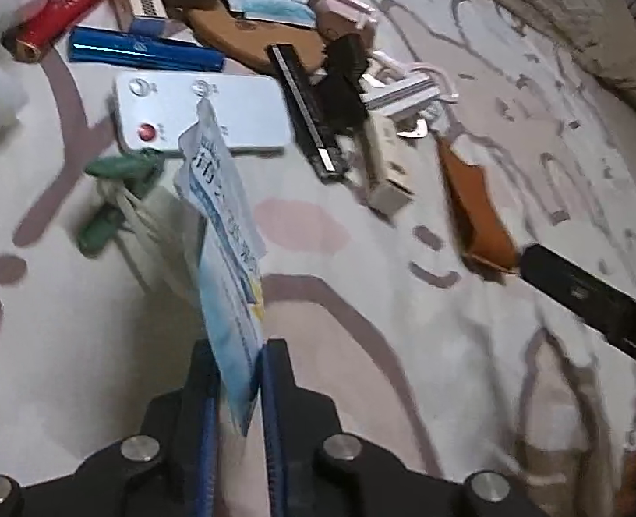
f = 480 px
For the spot at pixel (x=495, y=460) and the spot at pixel (x=93, y=322), whose distance to the camera is larger?
the spot at pixel (x=495, y=460)
What's the depth to the spot at pixel (x=439, y=253) in inches?
10.4 inches
hey which is further back, the spot at pixel (x=469, y=9) or the spot at pixel (x=633, y=85)
the spot at pixel (x=633, y=85)
Estimate depth: the spot at pixel (x=430, y=203). (in inches)
11.3 inches
What distance separates the spot at pixel (x=1, y=394) from the camera in inches?
4.4 inches
If you measured straight from the spot at pixel (x=469, y=9) to the spot at pixel (x=1, y=394) with a ruler, what would you get in inches?
29.3 inches
